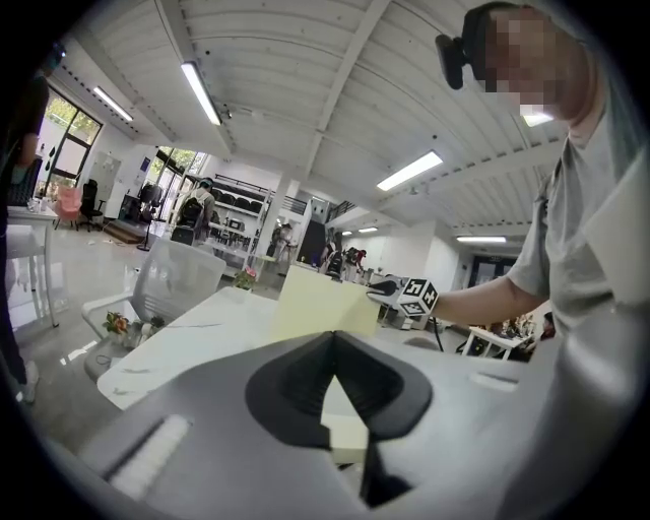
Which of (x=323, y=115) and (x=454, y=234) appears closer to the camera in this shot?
(x=323, y=115)

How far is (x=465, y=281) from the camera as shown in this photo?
4.016m

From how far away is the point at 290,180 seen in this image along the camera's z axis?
3.233 metres

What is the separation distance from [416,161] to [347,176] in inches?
71.90

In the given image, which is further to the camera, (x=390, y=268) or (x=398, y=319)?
(x=390, y=268)

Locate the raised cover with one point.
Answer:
(319,310)

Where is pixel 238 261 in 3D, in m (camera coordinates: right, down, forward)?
(-2.214, 0.086, 3.436)

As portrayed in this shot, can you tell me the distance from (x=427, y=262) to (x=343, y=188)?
2736mm

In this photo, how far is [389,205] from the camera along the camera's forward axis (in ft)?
10.869

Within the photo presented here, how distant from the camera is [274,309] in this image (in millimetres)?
670

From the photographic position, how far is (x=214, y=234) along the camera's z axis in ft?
12.184

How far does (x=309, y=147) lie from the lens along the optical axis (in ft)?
8.047

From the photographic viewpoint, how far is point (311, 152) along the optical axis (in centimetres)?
233.8

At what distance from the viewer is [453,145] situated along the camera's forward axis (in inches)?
53.36

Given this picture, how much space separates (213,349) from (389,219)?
14.521 ft

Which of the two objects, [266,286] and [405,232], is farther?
[405,232]

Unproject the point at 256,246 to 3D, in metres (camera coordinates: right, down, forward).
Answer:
(-1.597, -0.261, 3.203)

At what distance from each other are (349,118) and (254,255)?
2.882 m
